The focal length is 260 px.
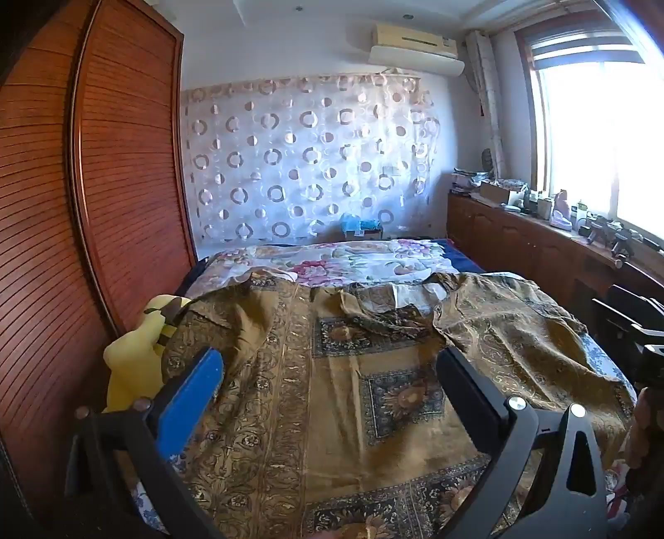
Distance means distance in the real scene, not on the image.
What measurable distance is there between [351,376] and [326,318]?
12.7cm

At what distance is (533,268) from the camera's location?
1.203 metres

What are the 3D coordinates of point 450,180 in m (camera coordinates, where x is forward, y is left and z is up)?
(2.083, -1.139, 0.890)

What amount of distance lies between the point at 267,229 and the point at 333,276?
3.878 ft

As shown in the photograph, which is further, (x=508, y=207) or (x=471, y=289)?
(x=508, y=207)

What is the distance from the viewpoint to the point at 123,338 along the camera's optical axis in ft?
1.240

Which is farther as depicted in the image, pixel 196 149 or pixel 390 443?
pixel 196 149

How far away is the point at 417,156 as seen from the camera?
6.416 feet

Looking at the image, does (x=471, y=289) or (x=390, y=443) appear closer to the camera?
(x=390, y=443)

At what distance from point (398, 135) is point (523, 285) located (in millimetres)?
1894

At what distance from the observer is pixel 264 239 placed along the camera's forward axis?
217.3 centimetres

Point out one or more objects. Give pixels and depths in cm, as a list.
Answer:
- bed (365, 257): 135.5 cm

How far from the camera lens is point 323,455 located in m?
0.192

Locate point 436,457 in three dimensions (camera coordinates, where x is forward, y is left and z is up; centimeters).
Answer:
(17.6, -9.9, -16.8)

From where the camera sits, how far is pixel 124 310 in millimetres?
644

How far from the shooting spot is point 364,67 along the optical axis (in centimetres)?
161.4

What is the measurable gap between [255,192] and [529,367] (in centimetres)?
213.0

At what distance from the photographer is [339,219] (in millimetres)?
2170
